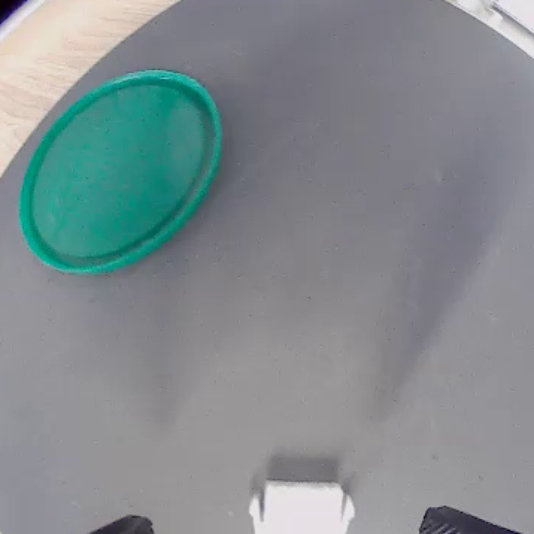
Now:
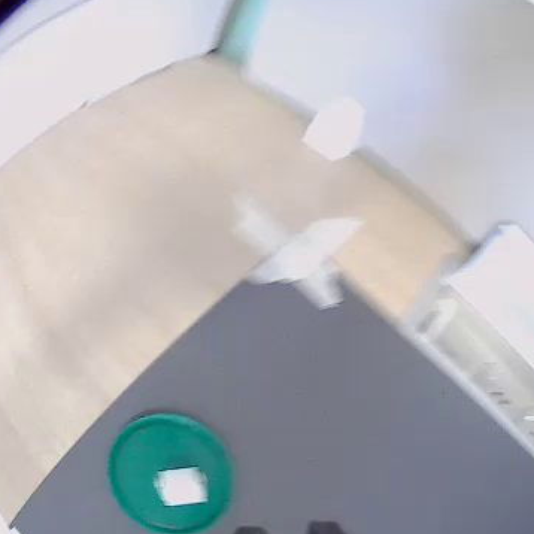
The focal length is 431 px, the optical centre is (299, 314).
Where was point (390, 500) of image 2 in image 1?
[510, 184]
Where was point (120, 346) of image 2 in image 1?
[77, 55]
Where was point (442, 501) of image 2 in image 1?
out of view
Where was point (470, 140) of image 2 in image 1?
out of view
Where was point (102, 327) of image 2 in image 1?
[62, 53]
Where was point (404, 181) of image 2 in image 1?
out of view
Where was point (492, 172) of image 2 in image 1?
out of view
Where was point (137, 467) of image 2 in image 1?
[62, 169]
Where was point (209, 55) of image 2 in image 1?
out of view
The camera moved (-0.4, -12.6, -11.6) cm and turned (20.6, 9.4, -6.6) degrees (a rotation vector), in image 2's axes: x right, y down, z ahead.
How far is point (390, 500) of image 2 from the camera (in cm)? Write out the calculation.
Match in image 1: (510, 184)
Lens distortion: too large to triangulate
Estimated depth ≈ 27.5 cm
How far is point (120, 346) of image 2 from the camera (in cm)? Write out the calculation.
Match in image 1: (77, 55)
Lens distortion: too large to triangulate
Estimated depth ≈ 27.8 cm
